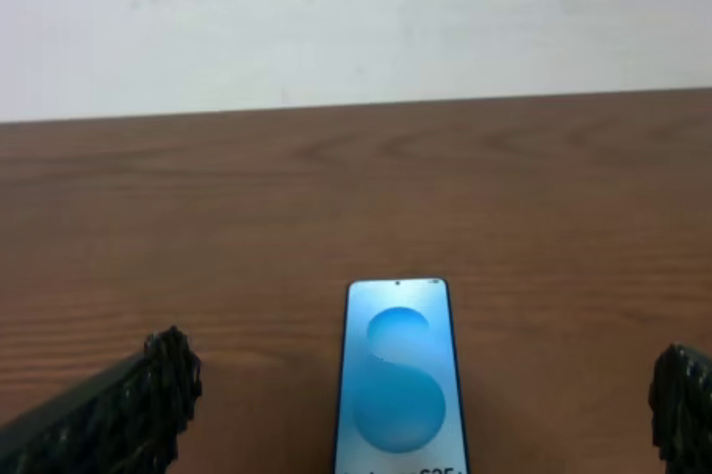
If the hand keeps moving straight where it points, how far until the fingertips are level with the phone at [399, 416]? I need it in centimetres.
~13.6 centimetres
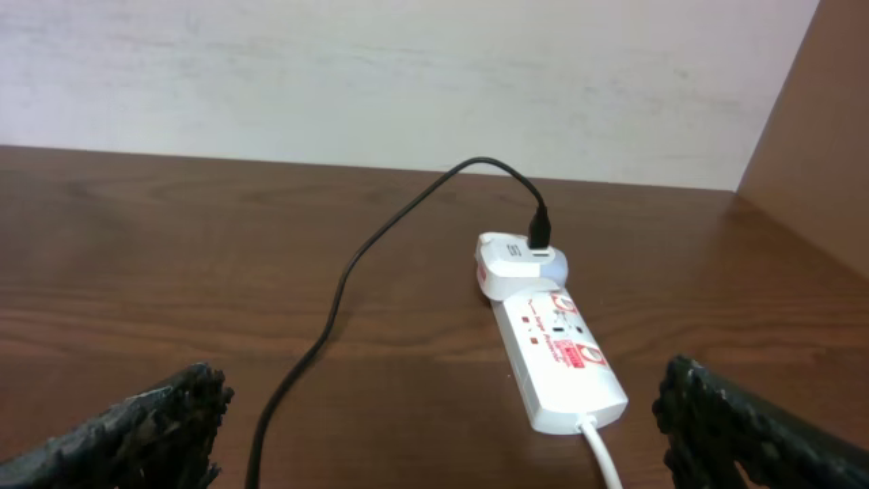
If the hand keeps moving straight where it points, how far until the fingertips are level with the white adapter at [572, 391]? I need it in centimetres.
~14.2 centimetres
